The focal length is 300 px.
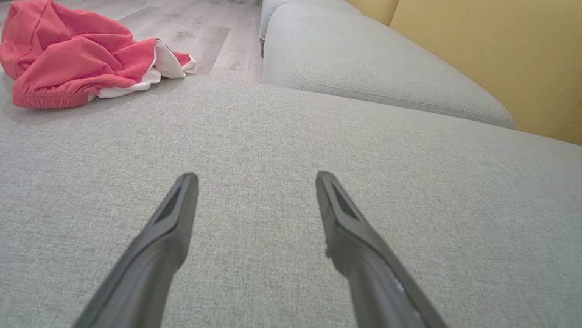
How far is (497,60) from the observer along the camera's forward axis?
886 millimetres

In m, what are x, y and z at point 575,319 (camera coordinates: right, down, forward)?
(0.199, 0.109, 0.221)

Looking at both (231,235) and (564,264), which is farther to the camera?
(564,264)

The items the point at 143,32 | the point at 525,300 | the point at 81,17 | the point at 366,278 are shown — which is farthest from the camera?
the point at 143,32

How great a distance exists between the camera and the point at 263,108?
363mm

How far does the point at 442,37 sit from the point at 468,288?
1171 millimetres

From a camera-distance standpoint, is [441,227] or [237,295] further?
[441,227]

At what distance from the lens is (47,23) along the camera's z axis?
0.846ft

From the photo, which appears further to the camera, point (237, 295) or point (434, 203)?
point (434, 203)

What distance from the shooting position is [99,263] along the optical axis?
165 mm

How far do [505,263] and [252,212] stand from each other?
198mm

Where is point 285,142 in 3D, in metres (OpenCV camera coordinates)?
(-0.006, -0.022, 0.305)

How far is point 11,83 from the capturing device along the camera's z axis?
0.306 m

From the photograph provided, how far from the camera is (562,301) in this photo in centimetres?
22.9

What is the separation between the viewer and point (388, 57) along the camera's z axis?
0.783 meters

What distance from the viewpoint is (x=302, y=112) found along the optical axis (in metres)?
0.375

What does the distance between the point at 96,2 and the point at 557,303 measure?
288.4cm

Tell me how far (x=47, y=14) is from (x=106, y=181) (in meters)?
0.200

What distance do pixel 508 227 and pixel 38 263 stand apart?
1.166ft

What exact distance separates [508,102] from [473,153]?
1.942 ft

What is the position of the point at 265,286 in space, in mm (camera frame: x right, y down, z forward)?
(-16, 75, 182)

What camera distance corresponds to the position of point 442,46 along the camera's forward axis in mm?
1139

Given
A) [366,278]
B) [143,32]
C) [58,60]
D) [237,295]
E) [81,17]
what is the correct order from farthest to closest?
1. [143,32]
2. [81,17]
3. [58,60]
4. [237,295]
5. [366,278]
